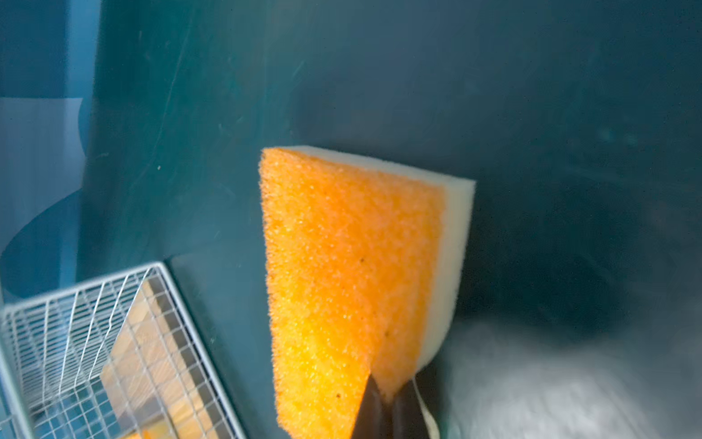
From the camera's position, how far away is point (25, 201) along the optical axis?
31.2 cm

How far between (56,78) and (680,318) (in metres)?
0.361

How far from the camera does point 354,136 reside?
108 millimetres

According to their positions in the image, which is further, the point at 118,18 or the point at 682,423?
the point at 118,18

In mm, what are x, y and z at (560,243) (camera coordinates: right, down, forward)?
(54, 6, 73)

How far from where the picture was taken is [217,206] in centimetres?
17.1

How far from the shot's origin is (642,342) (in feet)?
0.220

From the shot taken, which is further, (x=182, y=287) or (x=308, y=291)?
(x=182, y=287)

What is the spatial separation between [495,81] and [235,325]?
0.178 meters

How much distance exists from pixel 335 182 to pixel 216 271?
0.427 ft

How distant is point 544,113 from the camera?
0.070 meters

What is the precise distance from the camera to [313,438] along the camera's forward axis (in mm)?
119

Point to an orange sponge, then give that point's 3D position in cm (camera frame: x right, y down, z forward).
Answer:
(344, 269), at (-0.1, 1.4, 9.1)

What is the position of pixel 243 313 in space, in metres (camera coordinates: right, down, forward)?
(-0.059, 0.049, 0.178)

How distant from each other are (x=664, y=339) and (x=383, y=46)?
105mm

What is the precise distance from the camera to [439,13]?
81mm

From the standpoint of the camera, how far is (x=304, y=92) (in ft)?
0.387

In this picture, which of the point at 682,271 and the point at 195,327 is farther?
the point at 195,327
